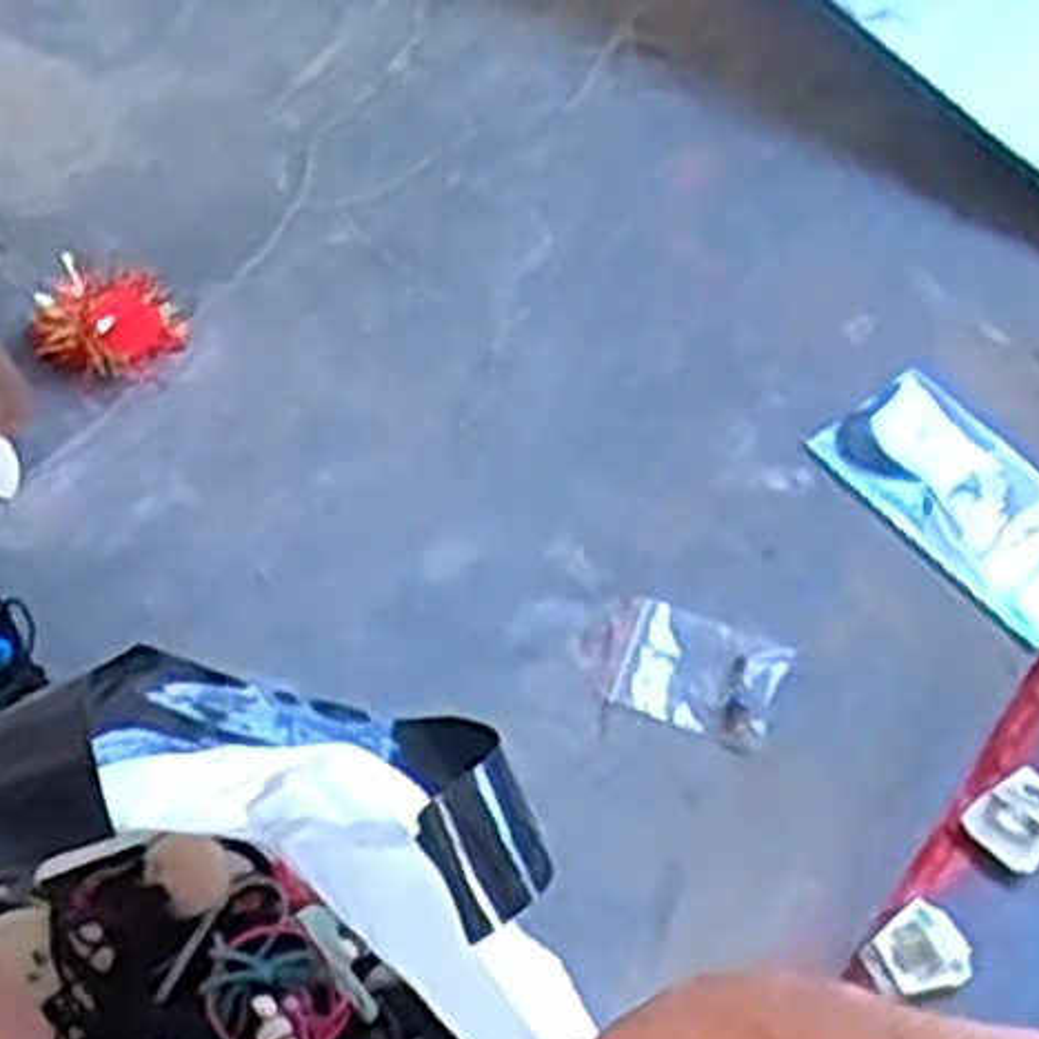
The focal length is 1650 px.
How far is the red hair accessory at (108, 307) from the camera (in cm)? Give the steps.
Endpoints: (28, 327), (189, 327)
True size: about 7.4 cm
Size in the image = 189 - 28 = 161 px
Distance = focal length * true size / size in the image = 1650 * 7.4 / 161 = 75.8 cm
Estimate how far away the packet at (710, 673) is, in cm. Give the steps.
Endpoints: (606, 643), (774, 701)
True size: about 7.4 cm
Size in the image = sqrt((774 - 606)^2 + (701 - 643)^2) = 178 px
Distance = focal length * true size / size in the image = 1650 * 7.4 / 178 = 68.6 cm
